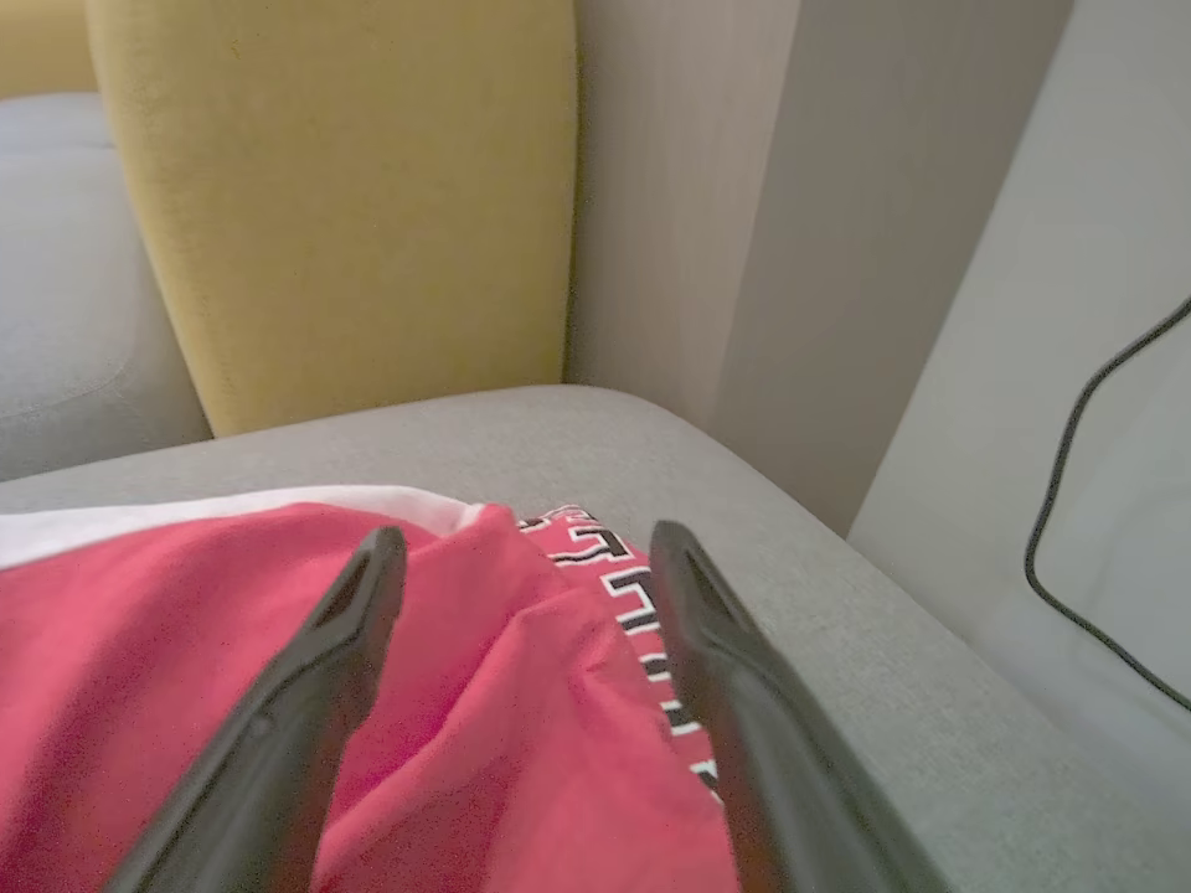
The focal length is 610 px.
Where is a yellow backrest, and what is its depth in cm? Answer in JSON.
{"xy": [345, 128], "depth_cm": 36.3}
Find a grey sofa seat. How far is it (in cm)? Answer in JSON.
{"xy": [1022, 822], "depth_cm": 18.0}
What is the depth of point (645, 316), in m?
0.474
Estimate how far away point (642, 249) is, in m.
0.455
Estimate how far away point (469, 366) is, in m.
0.493
